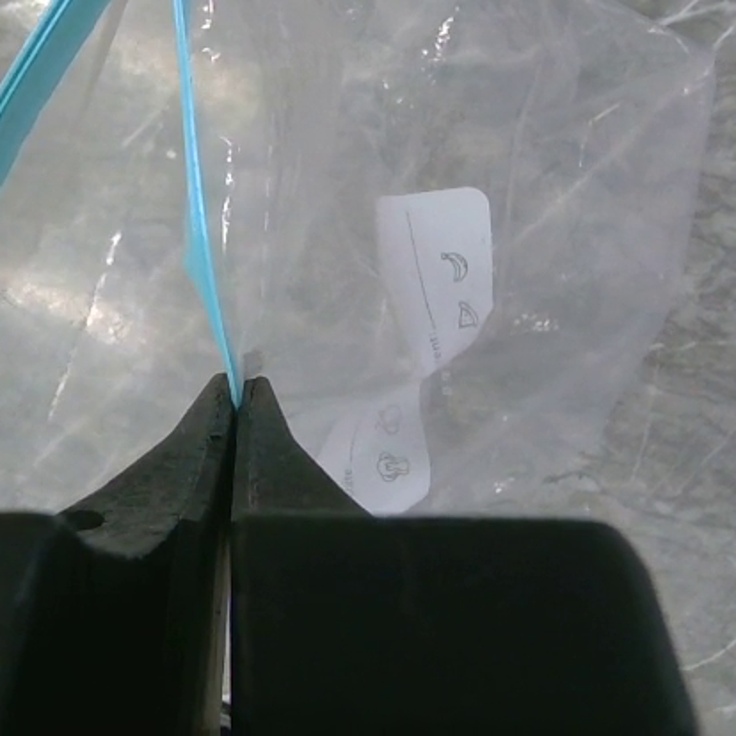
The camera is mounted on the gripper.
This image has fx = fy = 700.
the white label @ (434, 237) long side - 0.081 m
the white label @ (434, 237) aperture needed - 0.050 m
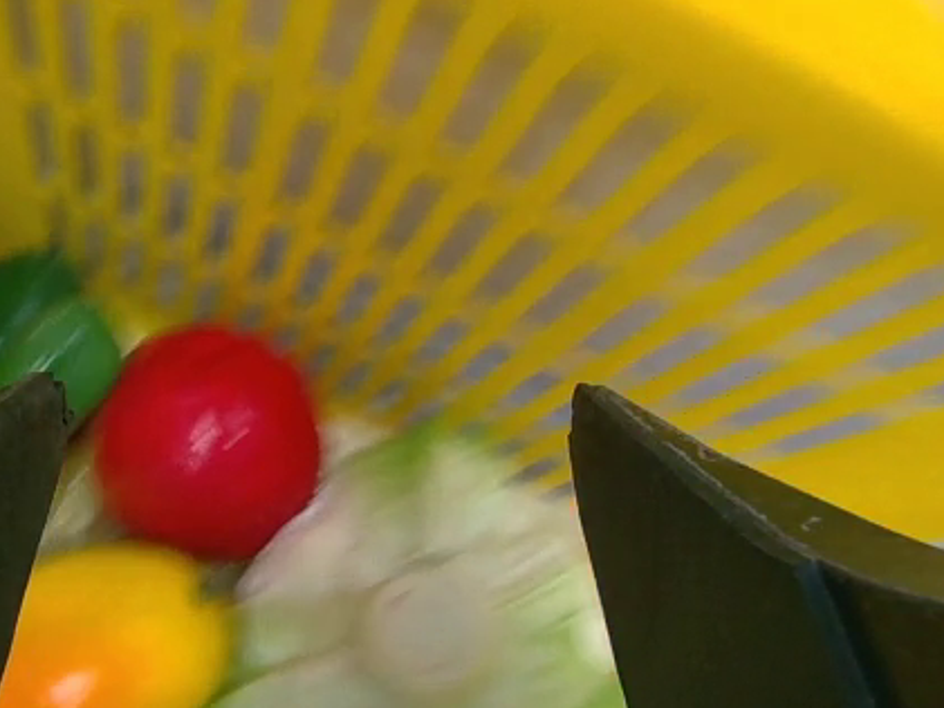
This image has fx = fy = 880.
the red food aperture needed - 0.066 m
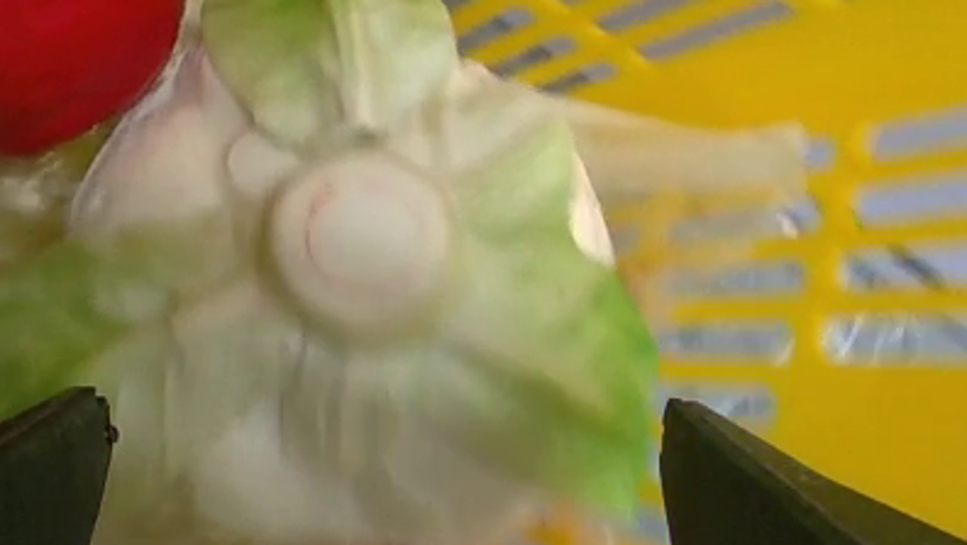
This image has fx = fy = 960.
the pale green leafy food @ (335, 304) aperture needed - 0.106 m
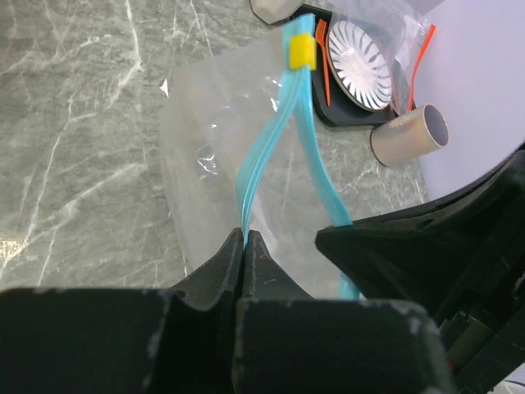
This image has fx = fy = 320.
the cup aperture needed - 0.081 m
